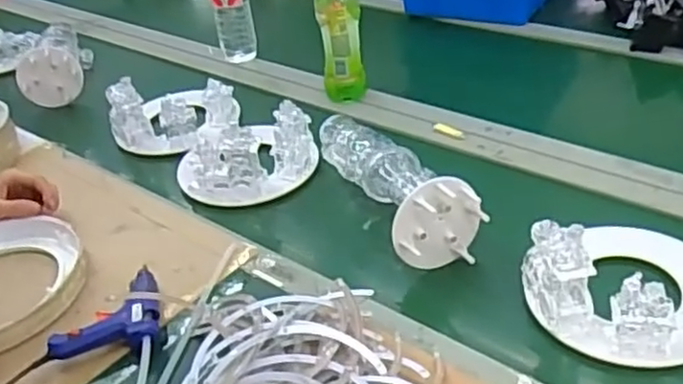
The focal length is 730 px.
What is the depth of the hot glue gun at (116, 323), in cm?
77.2
